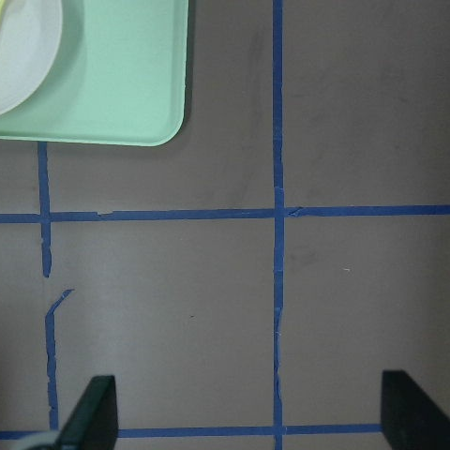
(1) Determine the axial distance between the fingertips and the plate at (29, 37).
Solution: 0.297 m
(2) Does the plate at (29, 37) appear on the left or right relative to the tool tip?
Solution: Left
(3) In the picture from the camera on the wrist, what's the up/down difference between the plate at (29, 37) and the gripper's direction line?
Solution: Up 0.218 m
